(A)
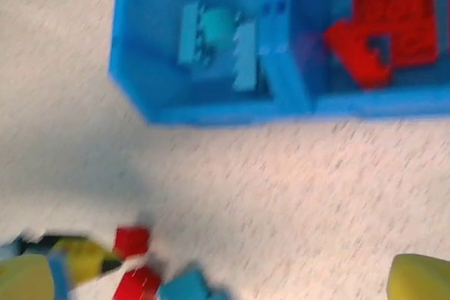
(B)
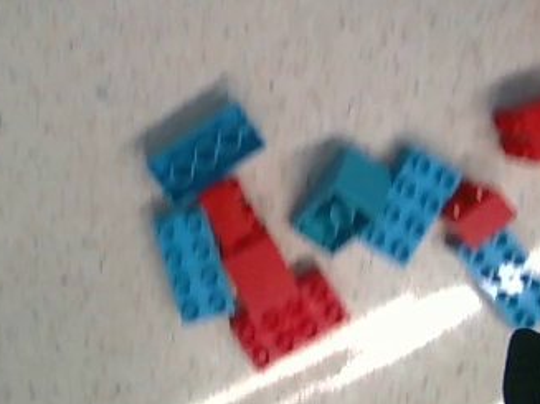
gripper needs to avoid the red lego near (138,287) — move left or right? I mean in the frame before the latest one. right
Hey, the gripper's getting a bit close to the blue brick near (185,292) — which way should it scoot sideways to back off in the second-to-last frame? right
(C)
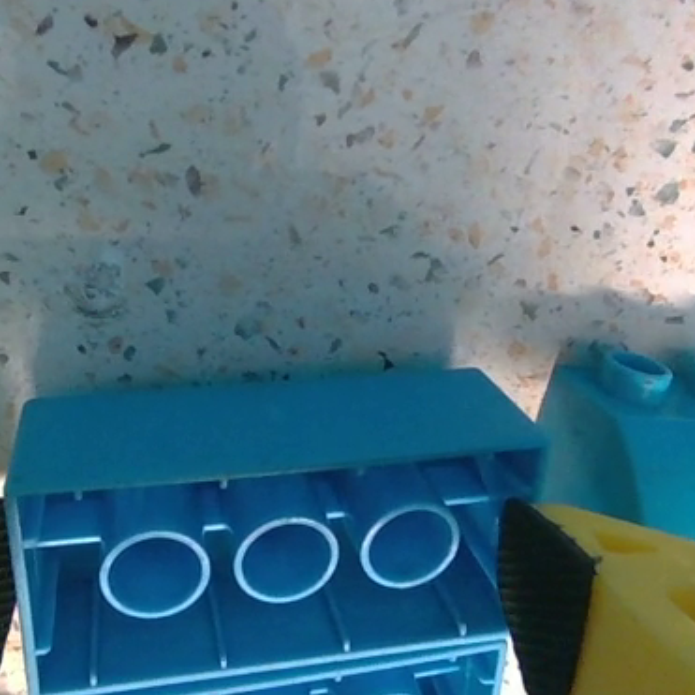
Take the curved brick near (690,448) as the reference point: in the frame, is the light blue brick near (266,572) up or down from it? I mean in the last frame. down
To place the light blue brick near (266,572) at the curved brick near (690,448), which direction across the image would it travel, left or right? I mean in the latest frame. right
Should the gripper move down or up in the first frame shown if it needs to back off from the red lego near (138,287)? up
